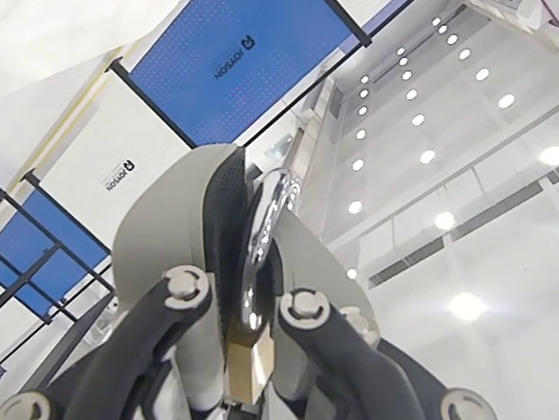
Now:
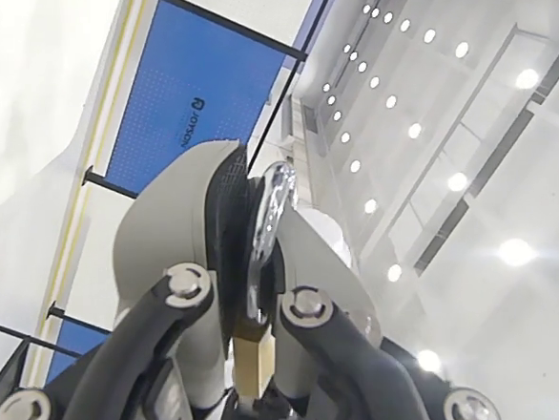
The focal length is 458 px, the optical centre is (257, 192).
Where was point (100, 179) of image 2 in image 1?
[124, 74]
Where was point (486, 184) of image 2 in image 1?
[469, 234]
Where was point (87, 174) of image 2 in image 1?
[113, 63]
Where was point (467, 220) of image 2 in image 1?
[436, 259]
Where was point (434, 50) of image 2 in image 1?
[480, 89]
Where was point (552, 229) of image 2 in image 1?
[509, 300]
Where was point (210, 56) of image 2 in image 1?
[279, 2]
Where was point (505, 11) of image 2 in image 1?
out of view
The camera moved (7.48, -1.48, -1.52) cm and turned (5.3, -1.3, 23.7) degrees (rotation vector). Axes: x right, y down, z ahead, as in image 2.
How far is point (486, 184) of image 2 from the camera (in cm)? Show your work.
Same point in image 1: (469, 234)
Lens distortion: small
Without the rotation = (469, 234) rotated by (-5.3, 1.3, -23.7) degrees = (490, 184)
Parallax in x = 490 − 486 = 4 px, too small to triangulate
Depth by eye ≈ 975.0 cm
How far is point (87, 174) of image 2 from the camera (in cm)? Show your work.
Same point in image 1: (113, 63)
Lens distortion: small
Without the rotation = (113, 63) rotated by (-5.3, 1.3, -23.7) degrees = (96, 172)
Parallax in x = 96 − 87 = 9 px, too small to triangulate
Depth by eye ≈ 362.9 cm
